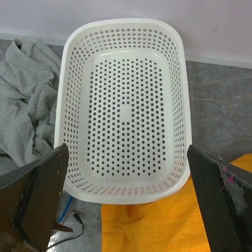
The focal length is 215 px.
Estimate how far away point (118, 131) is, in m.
0.471
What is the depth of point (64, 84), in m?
0.420
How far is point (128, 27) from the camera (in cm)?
45.8
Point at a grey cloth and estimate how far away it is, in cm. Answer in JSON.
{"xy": [5, 103], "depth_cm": 48.3}
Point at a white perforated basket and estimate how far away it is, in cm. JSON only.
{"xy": [181, 98], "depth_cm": 40.9}
